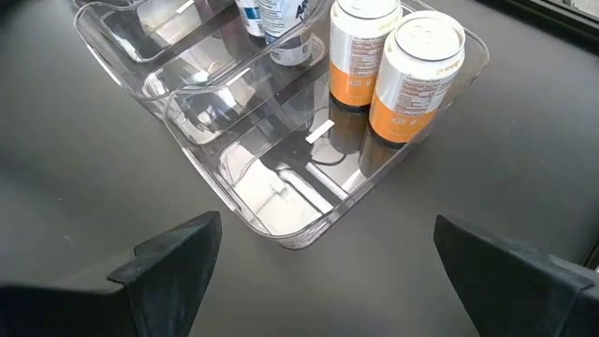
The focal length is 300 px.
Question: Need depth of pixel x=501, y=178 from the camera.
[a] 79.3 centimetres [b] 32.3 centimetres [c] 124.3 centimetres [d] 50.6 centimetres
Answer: [b]

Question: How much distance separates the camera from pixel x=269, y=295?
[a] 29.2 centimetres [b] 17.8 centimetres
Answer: [a]

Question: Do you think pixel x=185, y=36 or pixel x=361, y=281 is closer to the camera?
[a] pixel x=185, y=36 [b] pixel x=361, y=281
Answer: [b]

